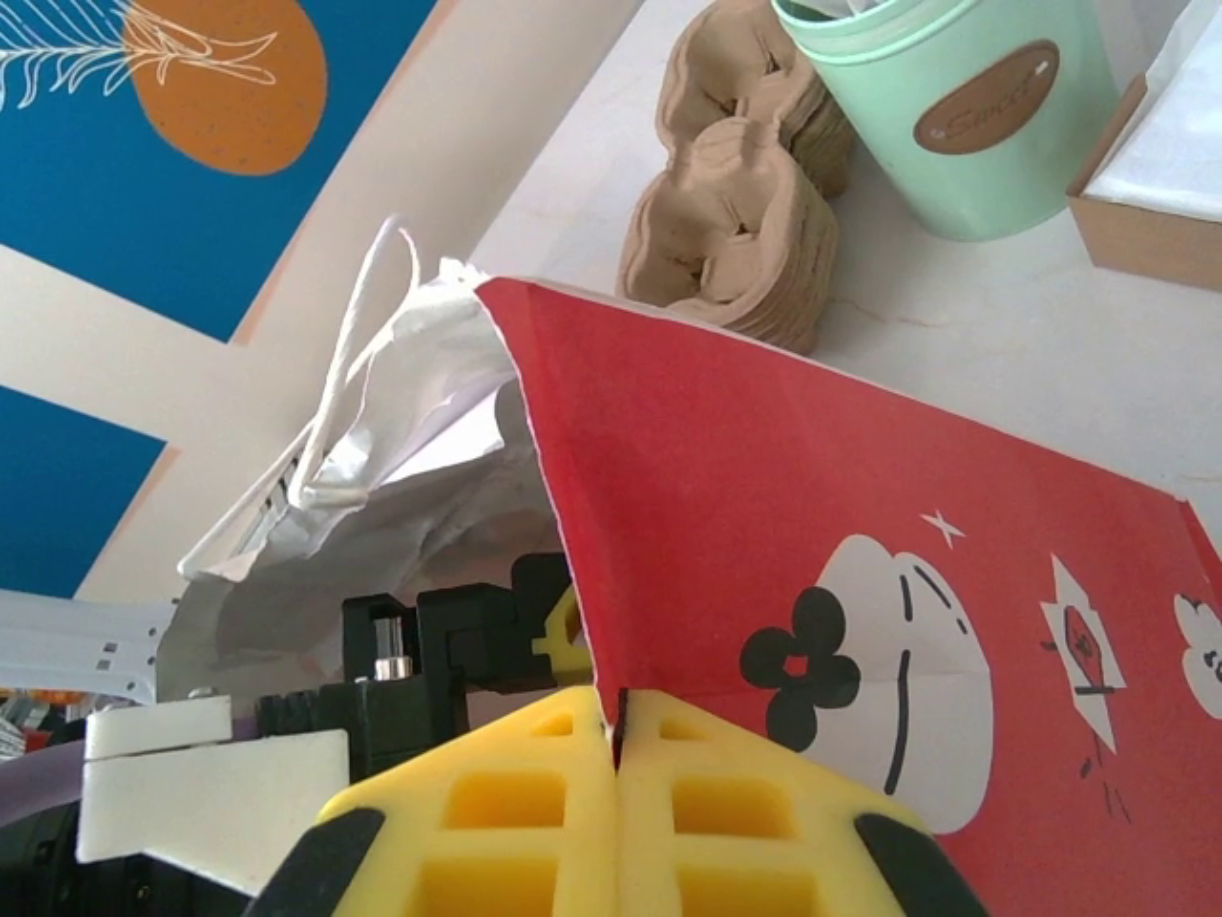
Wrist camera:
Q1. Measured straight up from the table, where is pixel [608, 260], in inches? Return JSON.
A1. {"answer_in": 0.0}

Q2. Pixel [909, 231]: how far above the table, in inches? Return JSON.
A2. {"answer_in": 0.0}

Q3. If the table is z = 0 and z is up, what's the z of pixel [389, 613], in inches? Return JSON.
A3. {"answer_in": 10.3}

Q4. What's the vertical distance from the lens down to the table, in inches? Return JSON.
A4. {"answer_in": 13.8}

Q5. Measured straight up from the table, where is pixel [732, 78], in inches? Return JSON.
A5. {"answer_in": 2.7}

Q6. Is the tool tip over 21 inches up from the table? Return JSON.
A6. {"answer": false}

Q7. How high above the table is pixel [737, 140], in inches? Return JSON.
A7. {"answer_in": 3.7}

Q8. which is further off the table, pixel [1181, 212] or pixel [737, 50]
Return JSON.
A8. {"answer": "pixel [737, 50]"}

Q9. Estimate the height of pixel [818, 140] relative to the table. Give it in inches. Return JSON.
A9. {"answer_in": 2.4}

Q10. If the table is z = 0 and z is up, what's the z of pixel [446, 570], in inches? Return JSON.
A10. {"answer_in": 9.8}

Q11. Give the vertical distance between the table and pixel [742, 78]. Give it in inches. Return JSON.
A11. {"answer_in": 2.6}

